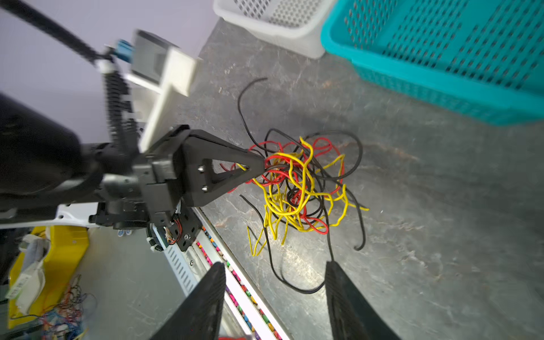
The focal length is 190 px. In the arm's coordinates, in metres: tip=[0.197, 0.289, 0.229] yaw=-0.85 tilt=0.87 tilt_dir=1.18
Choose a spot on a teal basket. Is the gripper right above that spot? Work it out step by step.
Teal basket: pixel (458, 53)
Spot straight below the gripper: (341, 239)
Offset right in the picture ≈ 0.177 m
Offset up in the picture ≈ 0.229 m
Picture right, in the arm's axes = (cos(yaw), sin(yaw)) = (cos(-0.85), sin(-0.85)) = (0.660, -0.751)
Picture up, in the arm's axes = (-sin(yaw), cos(yaw)) = (0.751, 0.660)
Move = offset right × picture right + offset up × picture up = 0.177 × (0.660, -0.751) + 0.229 × (0.751, 0.660) = (0.289, 0.018) m
Target = tip + move = (0.197, 0.289) + (0.289, 0.018) = (0.486, 0.307) m
Distance to move = √(0.289² + 0.018²) = 0.290 m
Lined up (within 0.02 m)? 0.290 ≥ 0.02, so no
